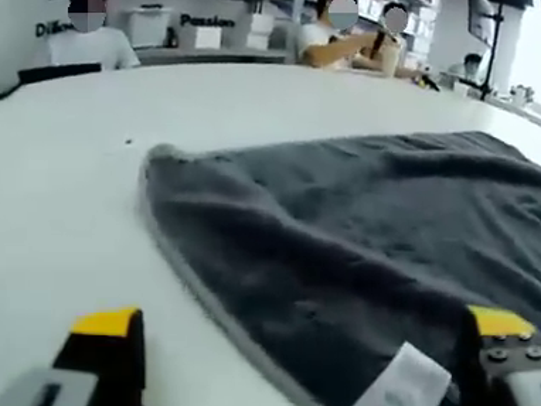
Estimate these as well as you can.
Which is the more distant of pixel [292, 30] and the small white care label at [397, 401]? Pixel [292, 30] sits farther back.
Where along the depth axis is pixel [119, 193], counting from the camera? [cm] It's about 23.4 cm away.
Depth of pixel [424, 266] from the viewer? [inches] Pixel [424, 266] sits about 6.8 in away.
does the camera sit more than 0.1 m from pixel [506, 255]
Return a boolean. True
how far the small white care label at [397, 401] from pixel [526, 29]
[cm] It comes to 630.5 cm.
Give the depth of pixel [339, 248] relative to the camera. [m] It's about 0.174 m away.
